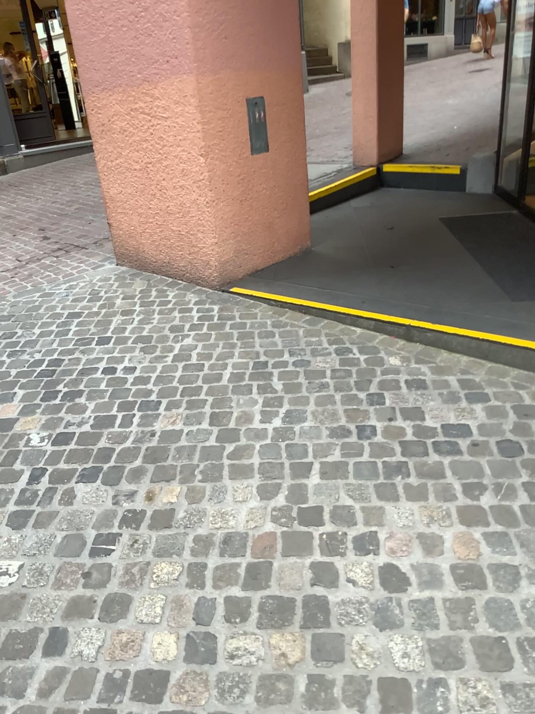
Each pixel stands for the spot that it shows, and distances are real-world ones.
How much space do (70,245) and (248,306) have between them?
207 centimetres

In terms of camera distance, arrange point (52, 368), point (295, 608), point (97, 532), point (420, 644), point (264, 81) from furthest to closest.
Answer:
1. point (264, 81)
2. point (52, 368)
3. point (97, 532)
4. point (295, 608)
5. point (420, 644)

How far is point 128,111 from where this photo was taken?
3447 millimetres

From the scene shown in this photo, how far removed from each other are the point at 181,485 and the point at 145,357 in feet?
3.17

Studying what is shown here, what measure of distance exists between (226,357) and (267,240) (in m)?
1.21

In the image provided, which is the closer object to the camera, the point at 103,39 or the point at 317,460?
the point at 317,460

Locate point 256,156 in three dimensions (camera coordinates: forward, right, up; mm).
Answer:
(3570, -60, 1164)

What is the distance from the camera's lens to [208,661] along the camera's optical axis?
1556 mm

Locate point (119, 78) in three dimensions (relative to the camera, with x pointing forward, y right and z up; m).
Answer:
(3.38, -0.84, 1.55)

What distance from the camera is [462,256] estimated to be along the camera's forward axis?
3686mm

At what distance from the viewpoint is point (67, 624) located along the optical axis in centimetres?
168

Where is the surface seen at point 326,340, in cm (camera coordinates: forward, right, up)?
(290, 29, 4)

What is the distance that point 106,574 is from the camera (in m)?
1.82

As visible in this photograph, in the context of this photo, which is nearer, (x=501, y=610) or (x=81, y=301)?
(x=501, y=610)

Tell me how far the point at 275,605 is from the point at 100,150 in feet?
10.0

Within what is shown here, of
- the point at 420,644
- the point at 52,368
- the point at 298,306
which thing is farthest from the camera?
the point at 298,306

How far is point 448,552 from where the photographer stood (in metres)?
1.77

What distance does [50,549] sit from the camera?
6.33 ft

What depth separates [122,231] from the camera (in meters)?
3.90

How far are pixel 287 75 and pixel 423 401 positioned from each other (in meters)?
2.23

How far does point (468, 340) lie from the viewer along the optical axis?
269cm

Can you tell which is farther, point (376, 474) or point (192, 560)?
point (376, 474)

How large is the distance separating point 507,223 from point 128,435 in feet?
10.5
